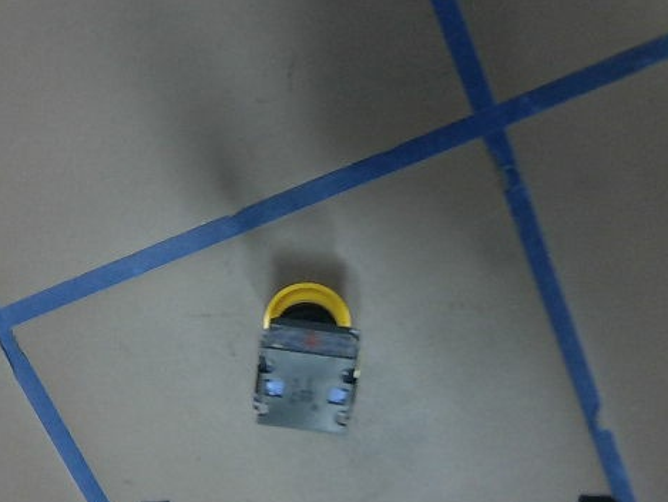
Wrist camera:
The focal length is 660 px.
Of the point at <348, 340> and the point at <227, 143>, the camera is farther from the point at <227, 143>.
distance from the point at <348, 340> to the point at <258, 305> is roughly 0.07 m
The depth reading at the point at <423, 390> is 0.31 m.
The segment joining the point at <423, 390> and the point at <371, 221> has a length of 0.08 m.
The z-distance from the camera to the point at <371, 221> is 0.29 m.
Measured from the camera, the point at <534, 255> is 0.30 m away.
